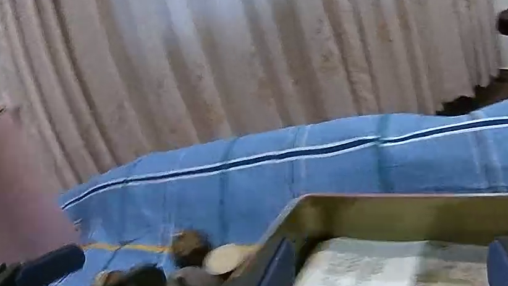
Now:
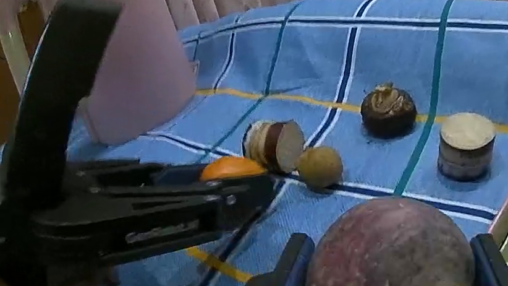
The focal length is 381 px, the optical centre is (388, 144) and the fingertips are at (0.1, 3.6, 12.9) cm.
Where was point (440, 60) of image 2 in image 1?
[223, 199]
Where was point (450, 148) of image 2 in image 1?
[211, 276]
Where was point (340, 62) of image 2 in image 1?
[163, 212]
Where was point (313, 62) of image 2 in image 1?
[146, 214]
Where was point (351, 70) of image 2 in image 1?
[172, 218]
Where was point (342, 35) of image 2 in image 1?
[161, 189]
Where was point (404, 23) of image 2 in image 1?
[200, 171]
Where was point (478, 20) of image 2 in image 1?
[250, 156]
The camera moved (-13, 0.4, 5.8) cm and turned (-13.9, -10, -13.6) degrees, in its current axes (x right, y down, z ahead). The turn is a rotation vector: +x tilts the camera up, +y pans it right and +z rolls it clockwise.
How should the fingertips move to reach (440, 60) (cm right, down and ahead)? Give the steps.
Same point in image 1: (223, 199)
Lens distortion: too large to triangulate
Depth by eye ≈ 28.4 cm
Right of the camera ≈ 4.0 cm
Down from the camera ≈ -6.4 cm
Offset = (right, down, depth) − fingertips = (4.0, -6.4, 28.4) − (0.1, 3.6, 12.9) = (3.9, -10.0, 15.5) cm
If I closed now, would that point be between the fingertips? no
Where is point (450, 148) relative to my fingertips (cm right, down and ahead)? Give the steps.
Same point in image 1: (211, 276)
Lens distortion: too large to triangulate
Depth by eye ≈ 21.4 cm
Right of the camera = (x − centre x) × depth / focal length = (450 − 388) × 21.4 / 381 = 3.5 cm
Down from the camera = (y − centre y) × depth / focal length = (148 − 144) × 21.4 / 381 = 0.2 cm
Offset = (right, down, depth) − fingertips = (3.5, 0.2, 21.4) − (0.1, 3.6, 12.9) = (3.4, -3.4, 8.5) cm
If I closed now, would that point be between the fingertips? no
